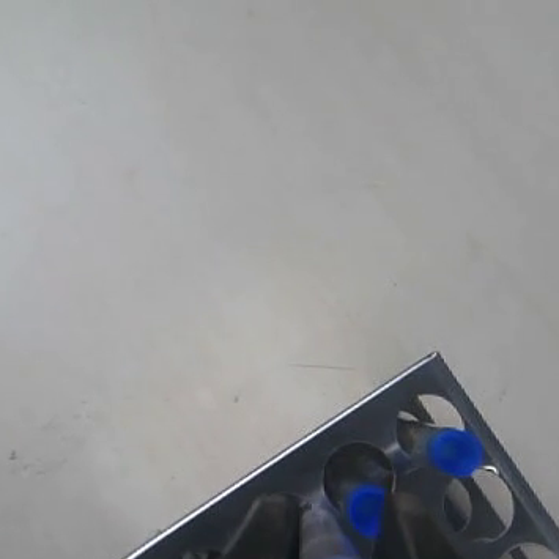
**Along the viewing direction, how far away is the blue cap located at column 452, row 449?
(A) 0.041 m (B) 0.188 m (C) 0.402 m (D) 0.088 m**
(B) 0.188 m

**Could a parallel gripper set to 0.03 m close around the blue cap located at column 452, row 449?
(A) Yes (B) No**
(A) Yes

